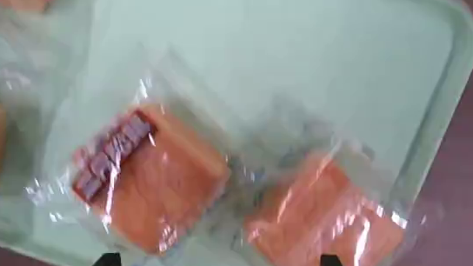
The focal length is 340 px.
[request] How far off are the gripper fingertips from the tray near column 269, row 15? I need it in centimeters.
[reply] 16.1 centimeters
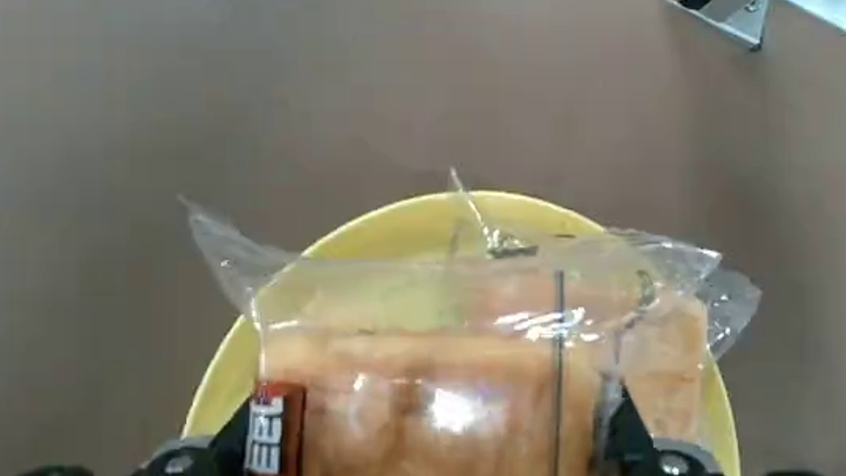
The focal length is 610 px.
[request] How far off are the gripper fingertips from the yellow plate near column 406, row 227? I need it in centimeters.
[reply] 6.1 centimeters
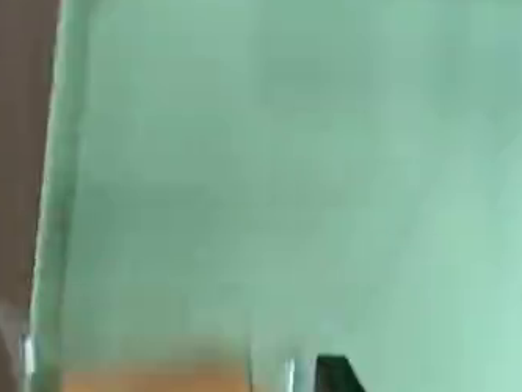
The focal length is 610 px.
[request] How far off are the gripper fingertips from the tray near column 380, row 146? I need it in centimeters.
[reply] 13.3 centimeters
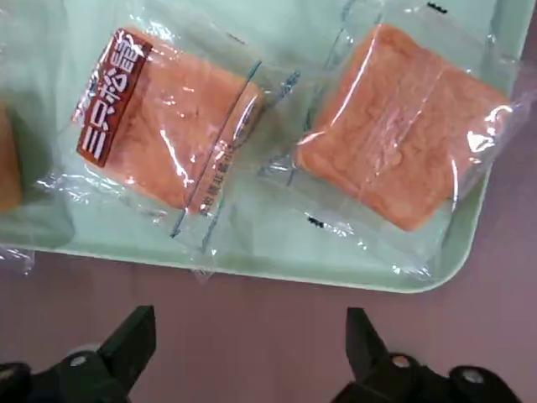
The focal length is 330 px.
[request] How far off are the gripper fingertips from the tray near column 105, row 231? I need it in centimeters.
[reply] 12.4 centimeters
